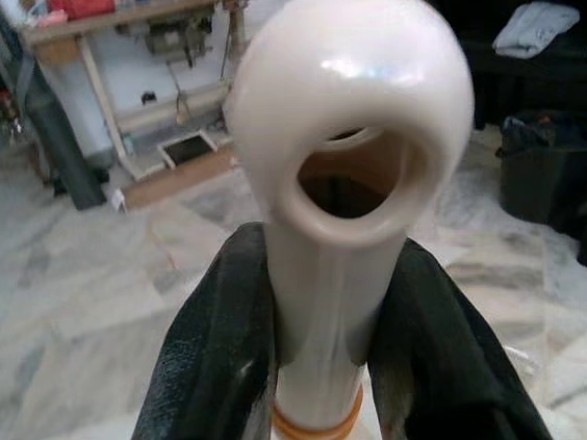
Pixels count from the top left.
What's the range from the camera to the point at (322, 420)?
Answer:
roughly 0.10 metres
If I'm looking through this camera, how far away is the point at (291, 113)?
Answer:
roughly 0.07 metres
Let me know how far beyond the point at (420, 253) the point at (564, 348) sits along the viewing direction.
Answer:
roughly 0.85 metres
